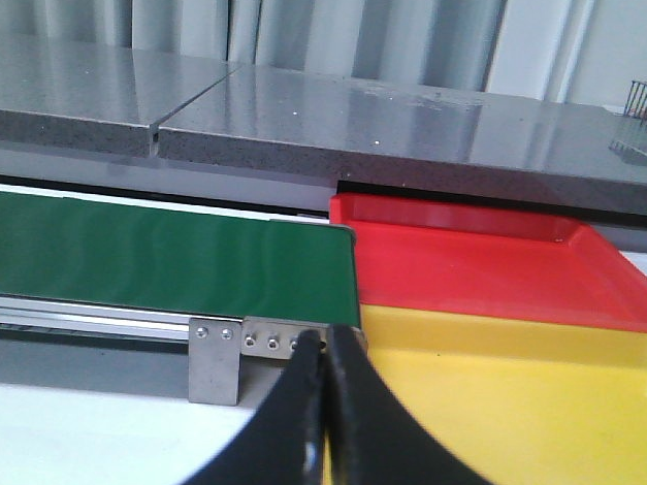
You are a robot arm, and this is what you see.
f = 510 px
Looking at the spot at pixel <213, 31> and the spot at pixel <167, 178>, the one further back is the spot at pixel <213, 31>.
Looking through the camera, the spot at pixel <317, 357> is about 100 mm away.
From the lens, the spot at pixel <304, 179> is about 623 mm away.
The distance separating the spot at pixel <317, 357> and the spot at pixel <213, 31> is roughly 1173 mm.
Ranking the spot at pixel <305, 356> and the spot at pixel <396, 150> by depth, the farther comes out as the spot at pixel <396, 150>.
As the crow flies, the spot at pixel <167, 178> to the spot at pixel <573, 206> is 497 mm.
The spot at pixel <573, 206> has a depth from the camera of 618 mm.
